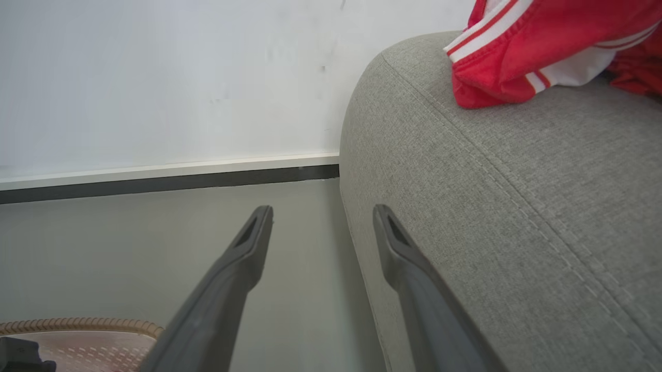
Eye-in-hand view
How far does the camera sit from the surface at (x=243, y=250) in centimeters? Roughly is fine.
about 8 centimeters
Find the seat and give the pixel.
(x=517, y=206)
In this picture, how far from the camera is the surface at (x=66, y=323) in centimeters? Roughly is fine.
about 23 centimeters
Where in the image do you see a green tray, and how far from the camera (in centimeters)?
not visible
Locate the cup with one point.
can't see any cup
